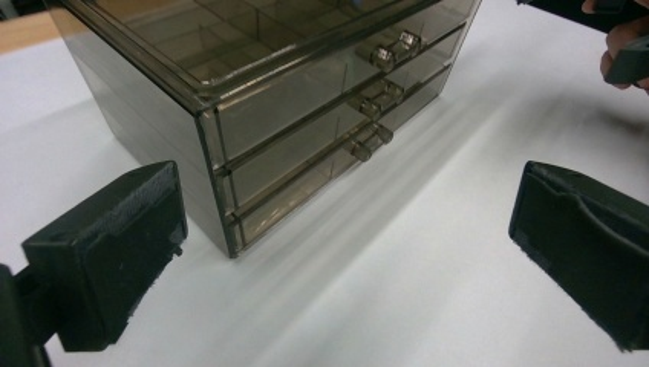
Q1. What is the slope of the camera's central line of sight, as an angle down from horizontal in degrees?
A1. Roughly 51 deg.

